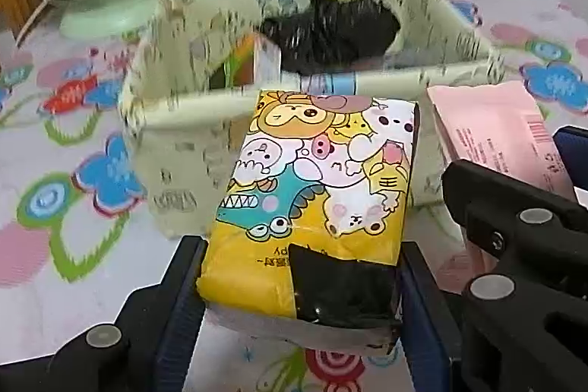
How much is the width of the yellow cartoon-printed tissue pack near (318, 197)? Answer: 45 mm.
